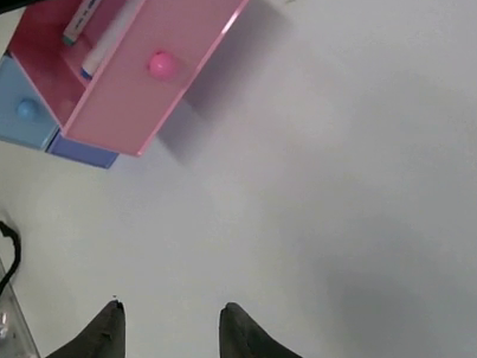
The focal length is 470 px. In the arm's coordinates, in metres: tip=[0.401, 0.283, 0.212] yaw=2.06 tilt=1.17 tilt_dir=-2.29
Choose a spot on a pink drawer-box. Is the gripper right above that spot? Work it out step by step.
Pink drawer-box: at (116, 110)
Spot straight below the gripper: (381, 318)
Gap right in the picture ≈ -0.131 m
Gap up in the picture ≈ 0.145 m
Picture right, in the arm's axes = (cos(yaw), sin(yaw)) = (cos(2.06), sin(2.06)) = (-0.470, 0.883)
Picture up, in the arm's axes = (-sin(yaw), cos(yaw)) = (-0.883, -0.470)
Move = gap right · picture right + gap up · picture up = -0.131 · (-0.470, 0.883) + 0.145 · (-0.883, -0.470) = (-0.066, -0.184) m
New position = tip + move = (0.401, 0.283) + (-0.066, -0.184) = (0.335, 0.099) m
Distance to move = √((-0.066)² + (-0.184)²) = 0.195 m
Lined up (within 0.02 m)? 0.195 ≥ 0.02, so no
